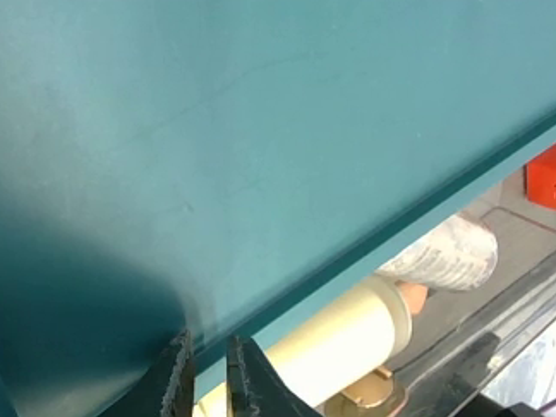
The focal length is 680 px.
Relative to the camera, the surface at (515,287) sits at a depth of 715 millimetres.
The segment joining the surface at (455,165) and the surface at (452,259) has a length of 102 millimetres.
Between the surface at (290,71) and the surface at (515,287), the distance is 630 millimetres.
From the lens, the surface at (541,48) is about 214 millimetres away.
